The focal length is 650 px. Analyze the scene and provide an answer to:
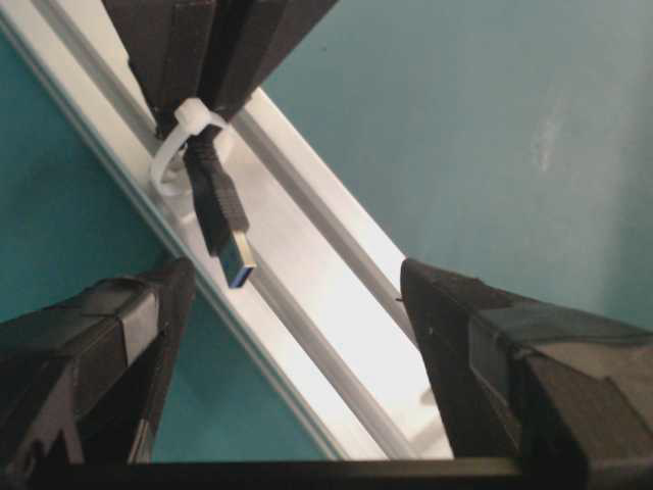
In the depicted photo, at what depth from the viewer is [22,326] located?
0.320ft

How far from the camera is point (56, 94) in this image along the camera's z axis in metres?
0.231

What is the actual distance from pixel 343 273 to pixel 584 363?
0.120m

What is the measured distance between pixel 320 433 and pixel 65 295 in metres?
0.094

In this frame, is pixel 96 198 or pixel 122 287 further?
pixel 96 198

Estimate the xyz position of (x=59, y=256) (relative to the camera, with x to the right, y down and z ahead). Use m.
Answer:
(-0.086, 0.005, 0.217)

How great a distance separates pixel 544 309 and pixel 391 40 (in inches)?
7.35

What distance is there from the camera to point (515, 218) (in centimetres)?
24.3

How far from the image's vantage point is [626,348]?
0.289 feet

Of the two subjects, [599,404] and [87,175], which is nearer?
[599,404]

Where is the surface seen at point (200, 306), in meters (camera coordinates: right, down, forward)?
(-0.038, 0.022, 0.216)

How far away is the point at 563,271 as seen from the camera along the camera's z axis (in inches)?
9.33

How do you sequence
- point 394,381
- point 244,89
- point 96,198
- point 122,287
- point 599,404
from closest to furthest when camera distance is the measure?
1. point 599,404
2. point 122,287
3. point 244,89
4. point 394,381
5. point 96,198

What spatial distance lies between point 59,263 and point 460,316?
0.492 ft

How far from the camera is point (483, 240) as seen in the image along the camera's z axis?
0.237m

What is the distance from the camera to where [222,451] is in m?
0.202

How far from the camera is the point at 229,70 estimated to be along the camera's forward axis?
143 mm

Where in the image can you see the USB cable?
[219,209]
